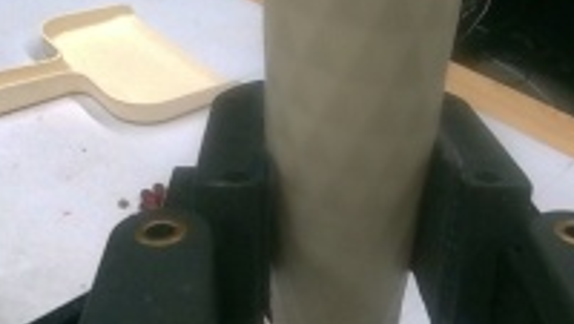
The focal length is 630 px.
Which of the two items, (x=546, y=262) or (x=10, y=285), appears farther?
(x=10, y=285)

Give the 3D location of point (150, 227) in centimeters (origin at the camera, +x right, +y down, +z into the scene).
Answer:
(-1.6, 0.7, 7.2)

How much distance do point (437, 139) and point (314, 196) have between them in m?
0.019

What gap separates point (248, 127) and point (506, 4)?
2.150 metres

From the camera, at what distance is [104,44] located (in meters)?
0.544

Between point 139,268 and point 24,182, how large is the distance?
355mm

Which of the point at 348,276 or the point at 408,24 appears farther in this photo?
the point at 348,276

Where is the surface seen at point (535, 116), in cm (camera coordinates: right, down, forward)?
(21.8, -4.1, 54.7)

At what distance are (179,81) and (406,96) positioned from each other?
44.6 centimetres

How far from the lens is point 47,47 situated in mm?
528

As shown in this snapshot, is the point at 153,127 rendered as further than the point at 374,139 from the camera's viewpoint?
Yes

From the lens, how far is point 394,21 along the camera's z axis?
0.070 m

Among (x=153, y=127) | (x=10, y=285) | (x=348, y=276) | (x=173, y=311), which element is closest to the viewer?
(x=173, y=311)

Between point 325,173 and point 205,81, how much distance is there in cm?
44.1

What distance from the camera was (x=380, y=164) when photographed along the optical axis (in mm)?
80

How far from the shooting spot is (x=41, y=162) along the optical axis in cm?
40.5

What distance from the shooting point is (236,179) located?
0.079 metres

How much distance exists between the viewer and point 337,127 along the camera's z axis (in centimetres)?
7.7

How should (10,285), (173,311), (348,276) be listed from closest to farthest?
(173,311) → (348,276) → (10,285)

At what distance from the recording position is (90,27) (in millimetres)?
564

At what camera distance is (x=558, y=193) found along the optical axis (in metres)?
0.429

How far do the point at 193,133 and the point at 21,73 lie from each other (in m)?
0.145

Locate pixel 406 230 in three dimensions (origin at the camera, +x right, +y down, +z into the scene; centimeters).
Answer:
(1.7, 1.0, 9.0)
